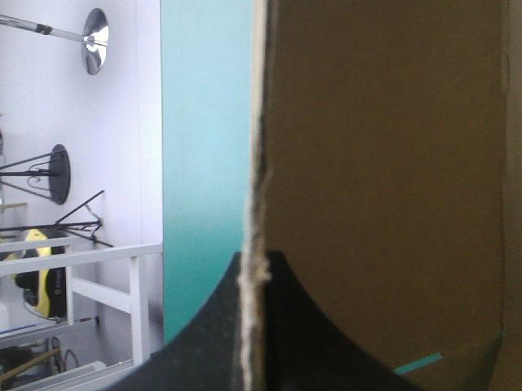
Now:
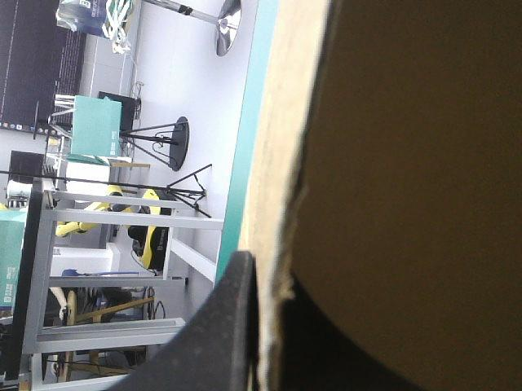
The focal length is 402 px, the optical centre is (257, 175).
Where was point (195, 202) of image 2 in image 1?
[92, 234]
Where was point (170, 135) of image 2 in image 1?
[46, 167]
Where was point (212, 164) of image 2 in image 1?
[104, 190]
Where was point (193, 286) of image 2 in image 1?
[106, 323]
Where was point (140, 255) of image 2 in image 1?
[35, 304]
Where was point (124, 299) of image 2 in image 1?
[24, 358]
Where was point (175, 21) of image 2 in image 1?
[31, 41]
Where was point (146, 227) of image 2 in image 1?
[37, 272]
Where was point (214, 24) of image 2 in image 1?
[78, 42]
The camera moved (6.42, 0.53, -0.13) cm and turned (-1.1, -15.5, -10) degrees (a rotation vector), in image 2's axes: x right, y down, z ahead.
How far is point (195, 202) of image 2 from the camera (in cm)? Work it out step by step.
In image 1: (92, 234)
Lens distortion: small
Corrected for the turn = (92, 234) rotated by (1.1, 15.5, 10) degrees = (202, 204)
Parallax in x = 202 - 195 = 7 px, too small to triangulate
Estimated depth ≈ 316.4 cm
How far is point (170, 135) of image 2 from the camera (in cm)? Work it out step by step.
In image 1: (46, 167)
Lens distortion: small
Corrected for the turn = (46, 167) rotated by (1.1, 15.5, 10) degrees = (174, 136)
Parallax in x = 174 - 170 = 4 px, too small to triangulate
Estimated depth ≈ 393.1 cm
